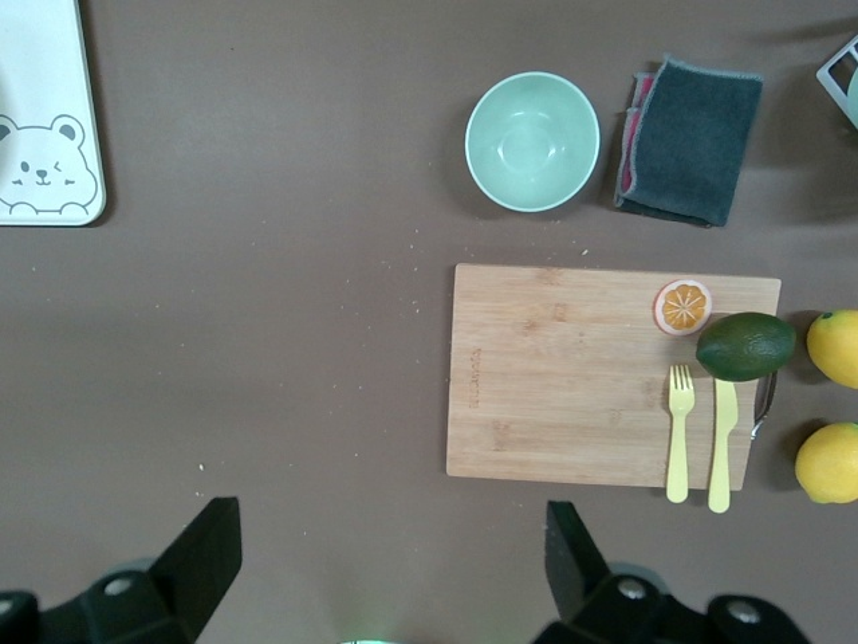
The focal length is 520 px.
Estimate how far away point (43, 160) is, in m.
0.536
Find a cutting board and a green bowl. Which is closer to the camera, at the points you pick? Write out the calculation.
Cutting board: at (563, 376), depth ≈ 54.7 cm
Green bowl: at (532, 141), depth ≈ 49.6 cm
Compare the depths: 49.6 < 54.7
Closer to the camera: green bowl
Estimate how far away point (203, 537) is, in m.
0.126
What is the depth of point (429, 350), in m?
0.564
